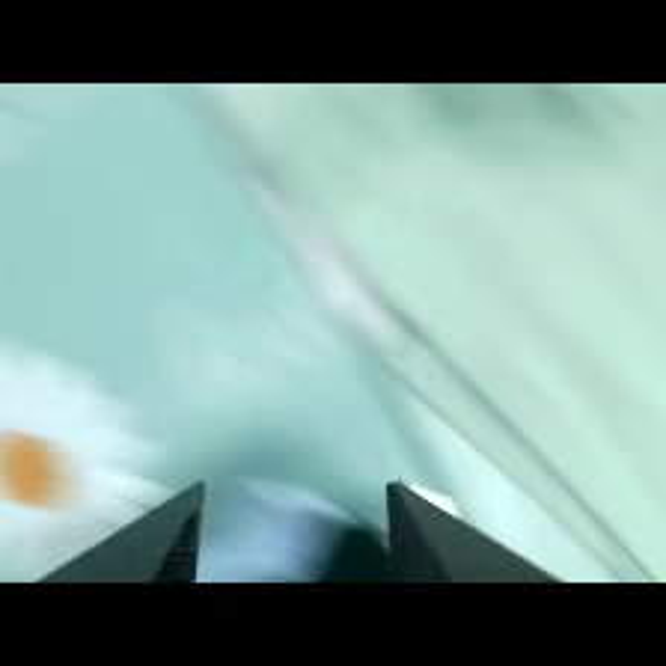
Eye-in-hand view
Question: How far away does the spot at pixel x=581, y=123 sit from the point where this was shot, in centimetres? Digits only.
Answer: 33.6

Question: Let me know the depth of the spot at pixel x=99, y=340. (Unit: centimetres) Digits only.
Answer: 33.1

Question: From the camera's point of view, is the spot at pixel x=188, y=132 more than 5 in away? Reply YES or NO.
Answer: YES.

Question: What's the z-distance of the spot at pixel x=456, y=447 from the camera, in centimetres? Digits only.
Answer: 36.8

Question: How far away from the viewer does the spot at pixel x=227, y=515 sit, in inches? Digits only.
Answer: 14.3

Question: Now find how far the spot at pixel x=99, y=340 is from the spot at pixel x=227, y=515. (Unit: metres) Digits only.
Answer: 0.115

